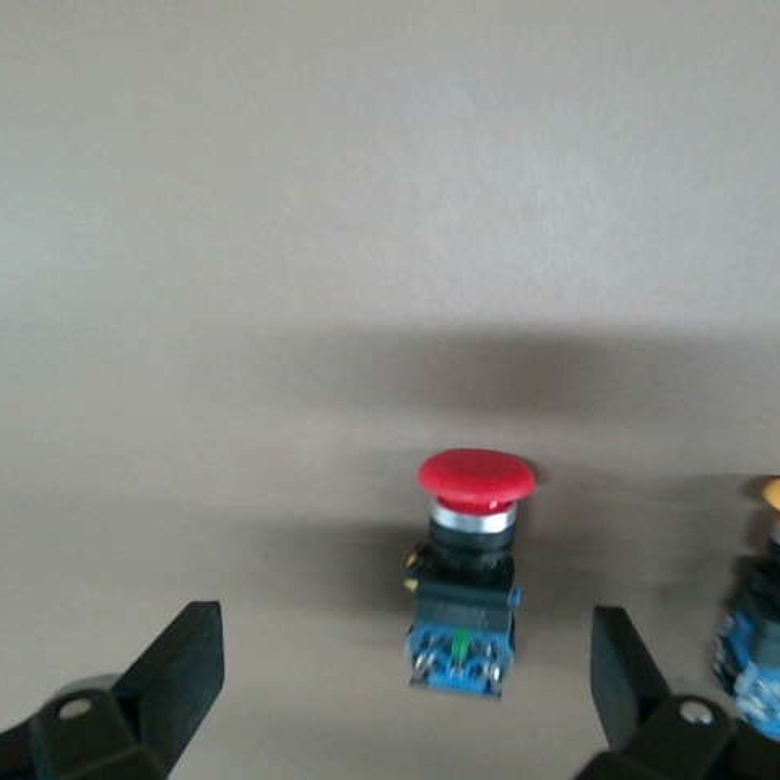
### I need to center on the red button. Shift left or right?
Right

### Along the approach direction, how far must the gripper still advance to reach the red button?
40mm

